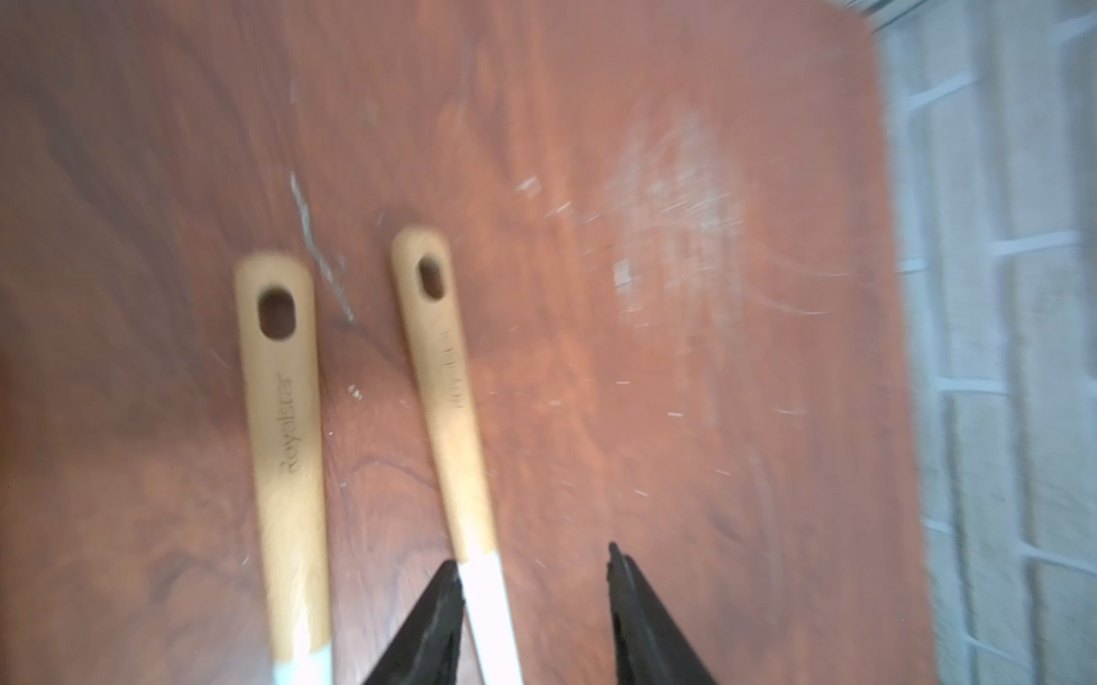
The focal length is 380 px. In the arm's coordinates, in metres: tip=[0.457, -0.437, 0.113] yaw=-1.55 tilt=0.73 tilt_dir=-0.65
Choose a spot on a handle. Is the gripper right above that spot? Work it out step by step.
Handle: pixel (276, 307)
Where the gripper would land: (452, 496)
Gap right in the picture ≈ -0.066 m
Gap up in the picture ≈ 0.070 m
Picture right, in the arm's axes = (cos(yaw), sin(yaw)) = (cos(-1.55), sin(-1.55)) = (0.021, -1.000)
Picture up, in the arm's axes = (-sin(yaw), cos(yaw)) = (1.000, 0.021)
Move = gap right · picture right + gap up · picture up = -0.066 · (0.021, -1.000) + 0.070 · (1.000, 0.021) = (0.069, 0.067) m
Goal = tip + move = (0.457, -0.437) + (0.069, 0.067) = (0.526, -0.370) m
Distance to move = √(0.069² + 0.067²) = 0.096 m
Lined up (within 0.02 m)? 0.096 ≥ 0.02, so no
